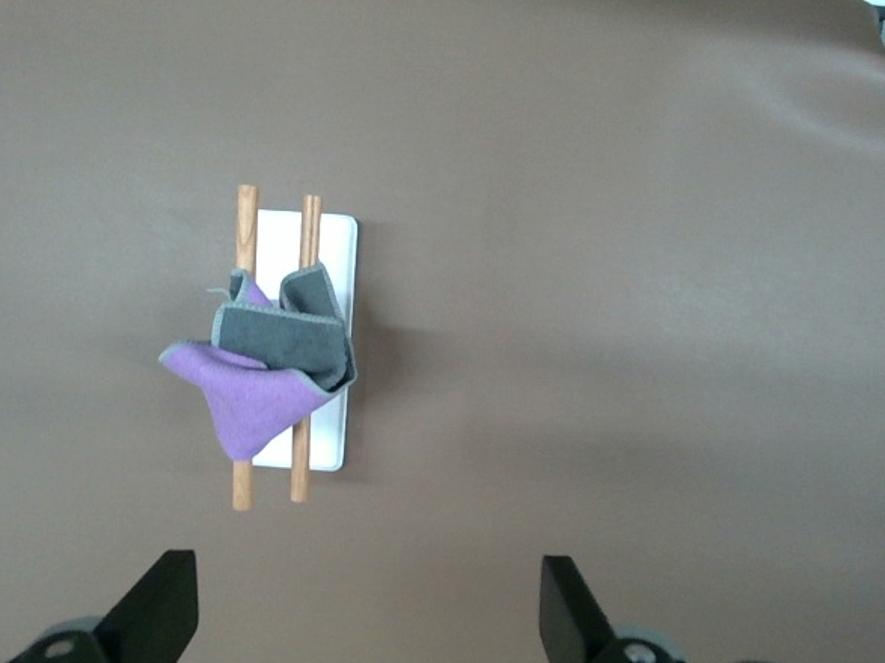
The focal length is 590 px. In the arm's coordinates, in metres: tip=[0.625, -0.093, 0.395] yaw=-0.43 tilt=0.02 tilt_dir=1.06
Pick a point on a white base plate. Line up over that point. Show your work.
White base plate: at (279, 226)
Where the gripper would land: (396, 403)
Error right in the image ~ -0.104 m
Error up in the image ~ 0.167 m
Image right, in the arm's axes = (cos(yaw), sin(yaw)) = (cos(-0.43), sin(-0.43)) = (0.909, -0.417)
Image up, in the arm's axes = (-sin(yaw), cos(yaw)) = (0.417, 0.909)
Move = error right * image right + error up * image up = -0.104 * (0.909, -0.417) + 0.167 * (0.417, 0.909) = (-0.025, 0.195) m
Target = tip + move = (0.625, -0.093) + (-0.025, 0.195) = (0.600, 0.102) m
Distance to move = sqrt((-0.025)**2 + 0.195**2) = 0.197 m
Lined up before the move (within 0.02 m)? 0.197 >= 0.02, so no
